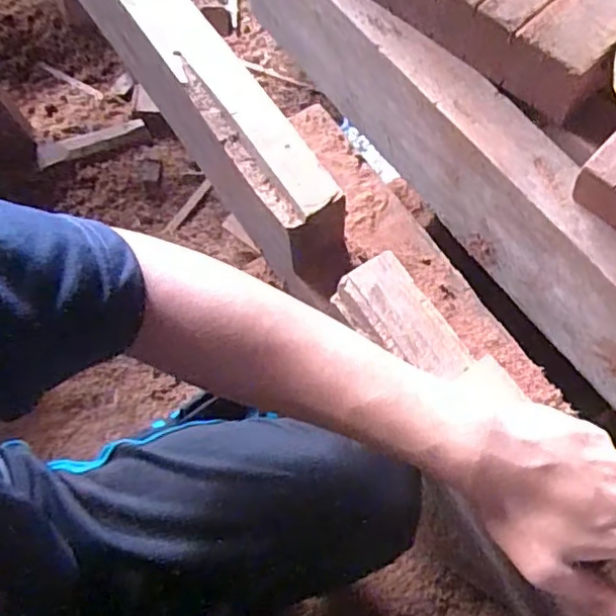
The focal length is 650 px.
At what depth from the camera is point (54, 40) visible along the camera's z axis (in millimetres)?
1174

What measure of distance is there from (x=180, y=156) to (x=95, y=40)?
334 mm

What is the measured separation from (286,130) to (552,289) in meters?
0.246

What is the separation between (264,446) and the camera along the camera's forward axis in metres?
0.449

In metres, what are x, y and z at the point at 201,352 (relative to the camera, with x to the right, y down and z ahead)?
(-0.056, 0.024, 0.356)

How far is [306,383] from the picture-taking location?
0.346 meters

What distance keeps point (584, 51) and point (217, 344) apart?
1.068ft

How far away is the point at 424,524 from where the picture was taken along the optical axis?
0.732 metres

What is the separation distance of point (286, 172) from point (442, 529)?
45.8cm

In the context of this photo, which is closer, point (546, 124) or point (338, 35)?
point (546, 124)

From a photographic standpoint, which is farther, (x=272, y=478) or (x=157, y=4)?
(x=157, y=4)

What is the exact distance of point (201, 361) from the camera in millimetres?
359

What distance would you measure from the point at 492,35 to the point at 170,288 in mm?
311

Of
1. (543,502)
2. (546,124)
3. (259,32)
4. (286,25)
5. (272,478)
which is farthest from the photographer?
(259,32)

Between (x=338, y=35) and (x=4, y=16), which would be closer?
(x=338, y=35)

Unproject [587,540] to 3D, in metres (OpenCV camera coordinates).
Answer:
(0.145, 0.121, 0.328)

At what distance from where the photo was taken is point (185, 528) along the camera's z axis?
43.8cm

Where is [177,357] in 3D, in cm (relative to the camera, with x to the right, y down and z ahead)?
(-7.0, 2.7, 36.4)

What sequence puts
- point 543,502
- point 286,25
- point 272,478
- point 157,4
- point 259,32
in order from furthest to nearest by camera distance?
1. point 259,32
2. point 286,25
3. point 157,4
4. point 272,478
5. point 543,502

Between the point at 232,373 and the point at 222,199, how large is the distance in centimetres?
65.6

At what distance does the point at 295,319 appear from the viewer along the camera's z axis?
1.152 feet

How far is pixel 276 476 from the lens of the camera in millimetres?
431

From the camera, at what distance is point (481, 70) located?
503 mm
